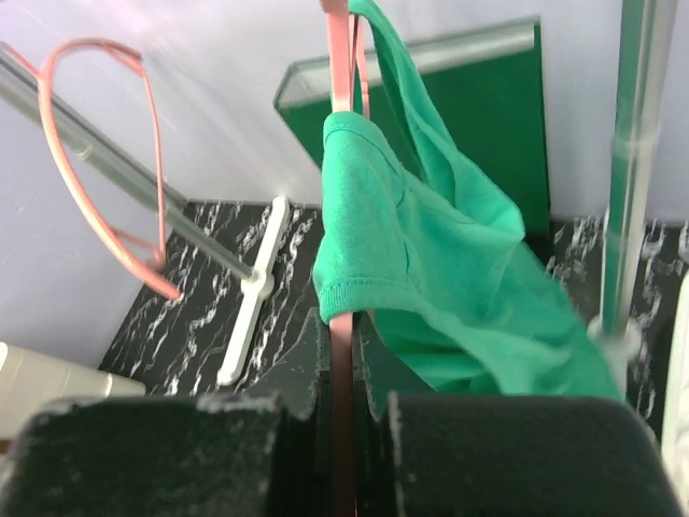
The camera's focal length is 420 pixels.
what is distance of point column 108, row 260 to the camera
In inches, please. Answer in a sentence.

The picture puts point column 108, row 260 at a depth of 35.7 in.

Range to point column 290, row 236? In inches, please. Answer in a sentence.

The range from the camera to point column 290, row 236 is 32.7 in.

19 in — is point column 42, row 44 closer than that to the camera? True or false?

false

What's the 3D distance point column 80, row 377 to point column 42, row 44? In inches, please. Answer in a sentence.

Taking depth into account, point column 80, row 377 and point column 42, row 44 are 20.9 in apart.

